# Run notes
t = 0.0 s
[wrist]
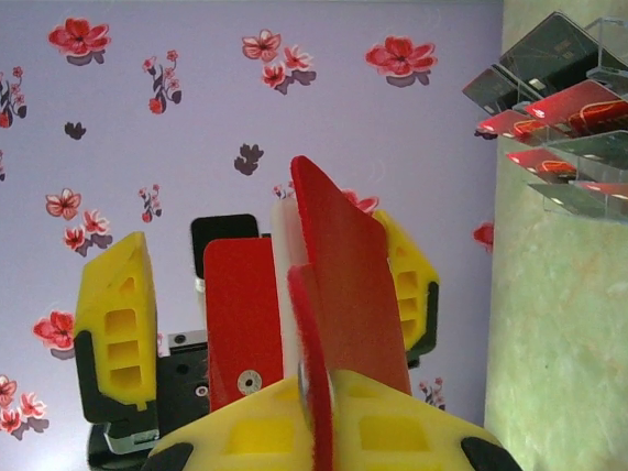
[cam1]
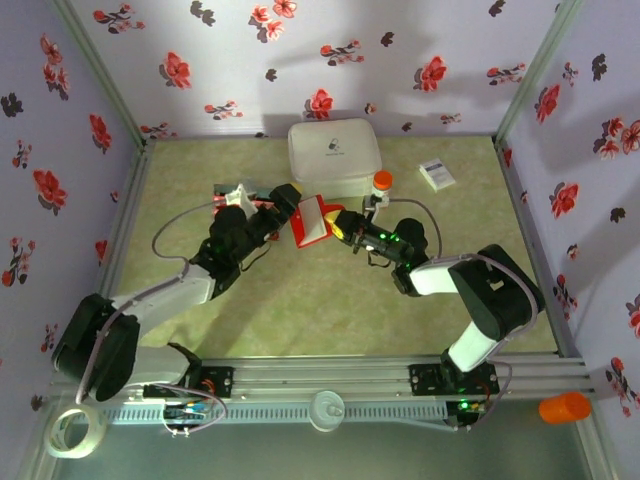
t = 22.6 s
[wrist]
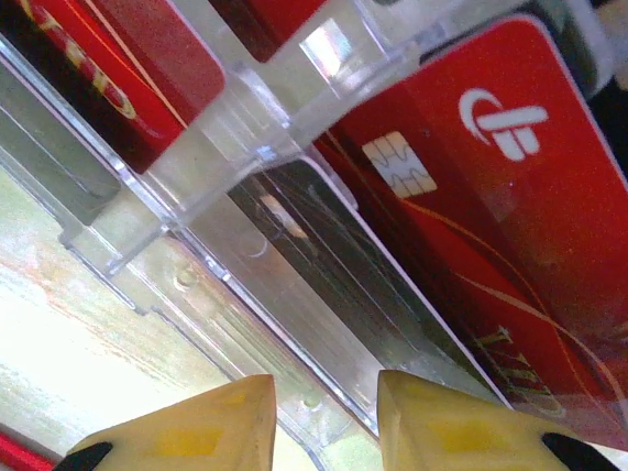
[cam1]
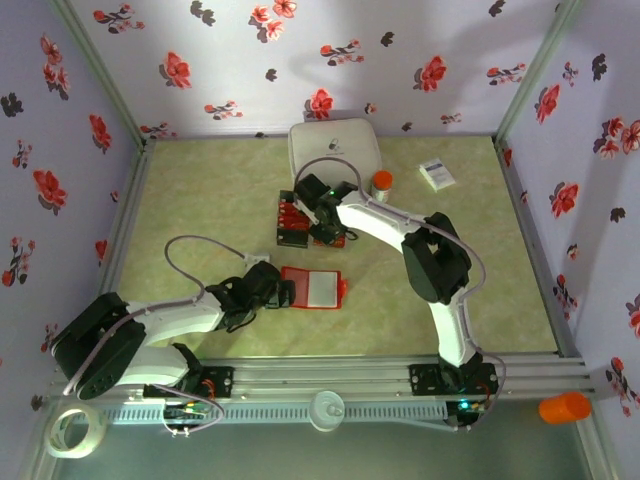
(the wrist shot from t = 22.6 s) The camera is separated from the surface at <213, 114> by 6.6 cm.
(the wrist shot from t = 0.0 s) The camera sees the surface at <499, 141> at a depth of 60.9 cm.
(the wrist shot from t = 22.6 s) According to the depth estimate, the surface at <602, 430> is 8.3 cm from the camera.
